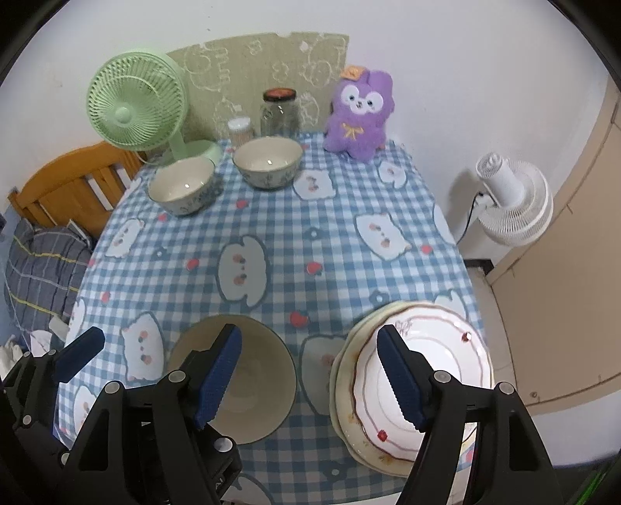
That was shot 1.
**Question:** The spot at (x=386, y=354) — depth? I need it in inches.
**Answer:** 4.1

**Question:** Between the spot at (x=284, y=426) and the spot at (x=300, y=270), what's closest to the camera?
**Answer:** spot at (x=284, y=426)

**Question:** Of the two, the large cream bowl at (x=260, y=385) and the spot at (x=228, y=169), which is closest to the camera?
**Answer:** large cream bowl at (x=260, y=385)

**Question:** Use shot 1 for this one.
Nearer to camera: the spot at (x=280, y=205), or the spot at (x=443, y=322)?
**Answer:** spot at (x=443, y=322)

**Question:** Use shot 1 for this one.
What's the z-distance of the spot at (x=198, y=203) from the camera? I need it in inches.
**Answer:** 14.1

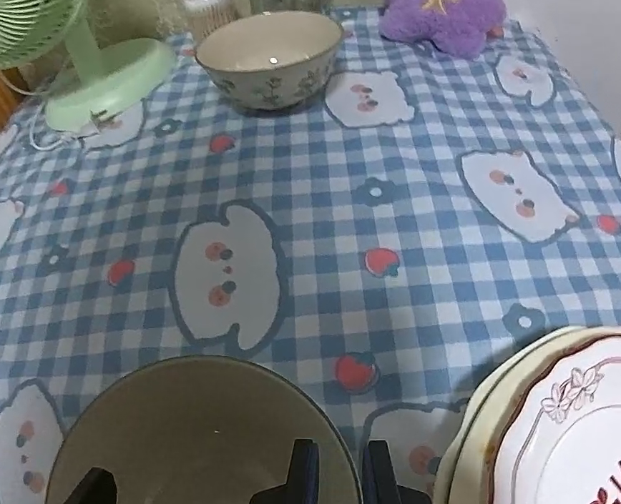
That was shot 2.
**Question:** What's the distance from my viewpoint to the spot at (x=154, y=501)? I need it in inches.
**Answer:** 5.7

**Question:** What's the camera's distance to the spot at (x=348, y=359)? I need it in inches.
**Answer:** 9.9

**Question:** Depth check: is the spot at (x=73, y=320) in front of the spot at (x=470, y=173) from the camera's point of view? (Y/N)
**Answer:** Y

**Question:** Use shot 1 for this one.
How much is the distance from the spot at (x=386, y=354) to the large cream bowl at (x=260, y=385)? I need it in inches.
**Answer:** 6.0

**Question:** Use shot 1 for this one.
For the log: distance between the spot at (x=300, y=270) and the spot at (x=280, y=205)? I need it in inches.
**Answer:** 5.4

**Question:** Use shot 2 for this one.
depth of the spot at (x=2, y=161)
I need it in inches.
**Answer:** 16.8

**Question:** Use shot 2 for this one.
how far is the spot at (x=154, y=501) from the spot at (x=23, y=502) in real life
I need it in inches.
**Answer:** 6.1

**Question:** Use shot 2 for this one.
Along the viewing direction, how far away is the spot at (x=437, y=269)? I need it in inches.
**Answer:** 11.1

